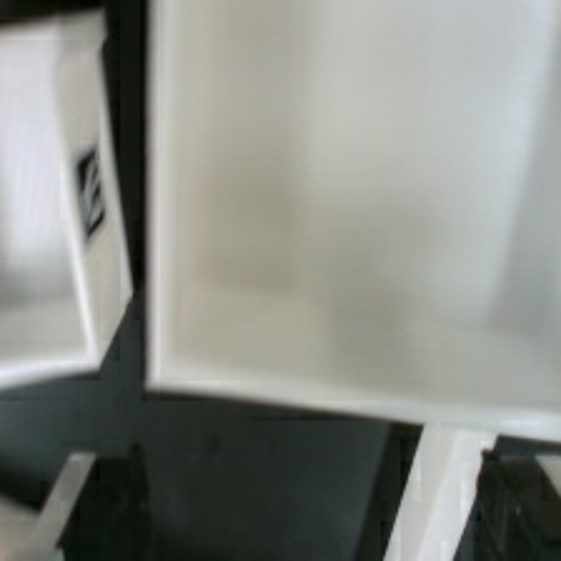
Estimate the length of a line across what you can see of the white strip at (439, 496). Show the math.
Real span: about 3.8 cm
Endpoints: (407, 486), (469, 506)
Span in pixels = sqrt((469 - 407)^2 + (506 - 486)^2) = 65 px
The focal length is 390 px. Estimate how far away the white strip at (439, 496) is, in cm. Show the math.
Distance from the camera = focal length * real span / span in pixels = 390 * 3.8 / 65 = 22.8 cm
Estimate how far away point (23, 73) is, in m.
0.198
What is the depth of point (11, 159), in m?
0.210
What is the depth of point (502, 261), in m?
0.219
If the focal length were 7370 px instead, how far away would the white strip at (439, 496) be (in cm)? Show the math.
Distance from the camera = focal length * real span / span in pixels = 7370 * 3.8 / 65 = 430.9 cm
